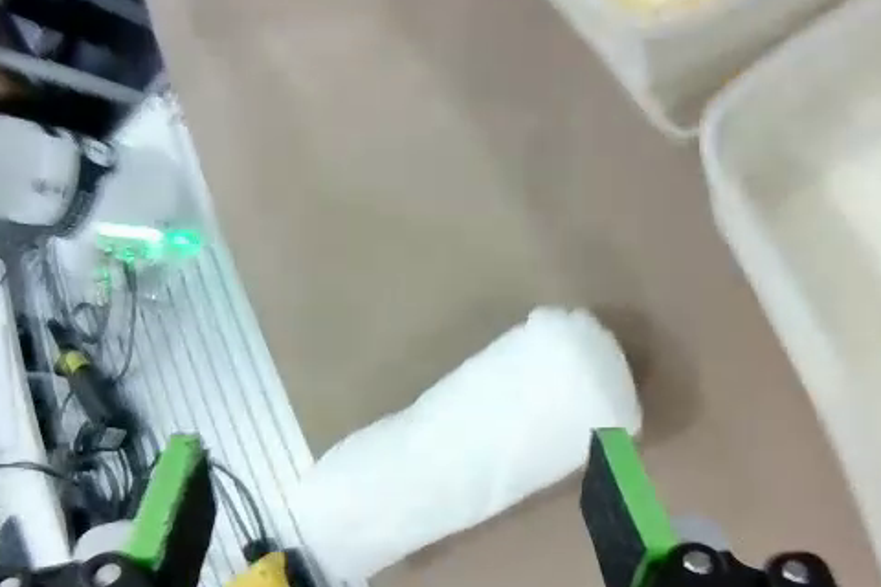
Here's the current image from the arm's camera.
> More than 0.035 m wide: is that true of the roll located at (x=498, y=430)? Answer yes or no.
Yes
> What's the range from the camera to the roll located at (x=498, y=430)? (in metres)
0.320 m
